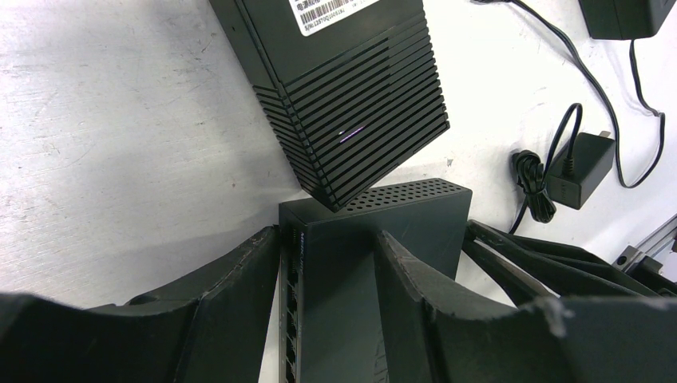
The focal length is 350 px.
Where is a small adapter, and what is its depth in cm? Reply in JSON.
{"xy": [574, 177], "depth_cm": 24.6}
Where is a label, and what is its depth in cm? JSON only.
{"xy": [318, 20], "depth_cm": 10.6}
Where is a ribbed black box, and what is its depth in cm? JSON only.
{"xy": [344, 80], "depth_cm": 11.7}
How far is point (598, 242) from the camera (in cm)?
39.4
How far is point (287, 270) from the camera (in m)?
0.151
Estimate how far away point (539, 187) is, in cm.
24.6
